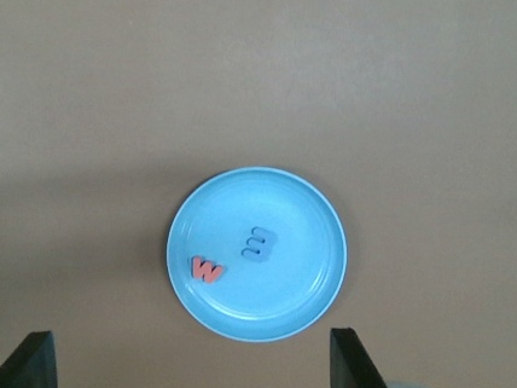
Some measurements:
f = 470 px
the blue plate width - 0.197 meters
